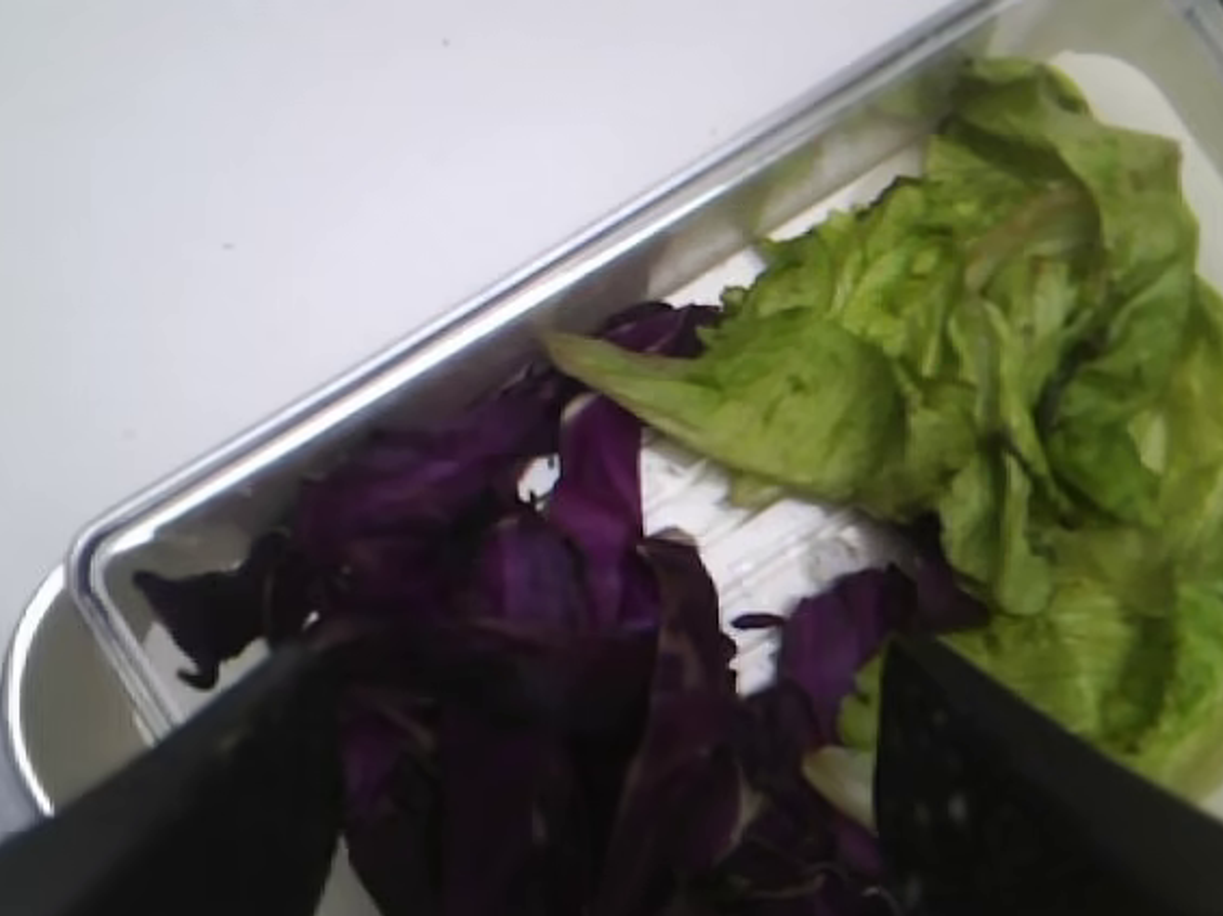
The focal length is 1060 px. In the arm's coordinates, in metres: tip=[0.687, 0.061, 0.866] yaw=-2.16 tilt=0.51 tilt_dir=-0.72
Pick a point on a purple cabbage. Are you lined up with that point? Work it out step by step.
Purple cabbage: pixel (559, 715)
Going straight down, the gripper lands at: (588, 689)
Gap right in the picture ≈ -0.005 m
Gap up in the picture ≈ -0.003 m
Picture right, in the arm's axes = (cos(yaw), sin(yaw)) = (cos(-2.16), sin(-2.16)) = (-0.556, -0.831)
Picture up, in the arm's axes = (-sin(yaw), cos(yaw)) = (0.831, -0.556)
Move = gap right × picture right + gap up × picture up = -0.005 × (-0.556, -0.831) + (-0.003) × (0.831, -0.556) = (0.000, 0.006) m
New position = tip + move = (0.687, 0.061) + (0.000, 0.006) = (0.687, 0.067) m
Distance to move = √(0.000² + 0.006²) = 0.006 m
Lined up (within 0.02 m)? 0.006 < 0.02, so yes
